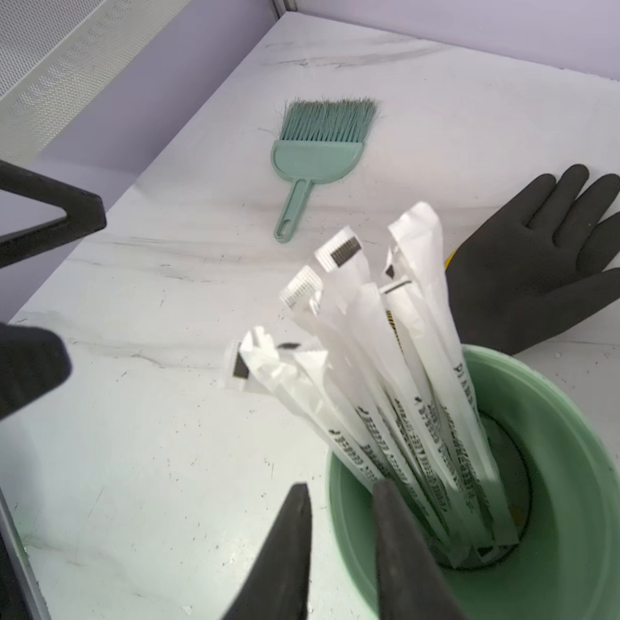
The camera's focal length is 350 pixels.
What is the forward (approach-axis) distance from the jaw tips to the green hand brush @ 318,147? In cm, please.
about 39.5 cm
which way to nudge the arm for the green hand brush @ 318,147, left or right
left
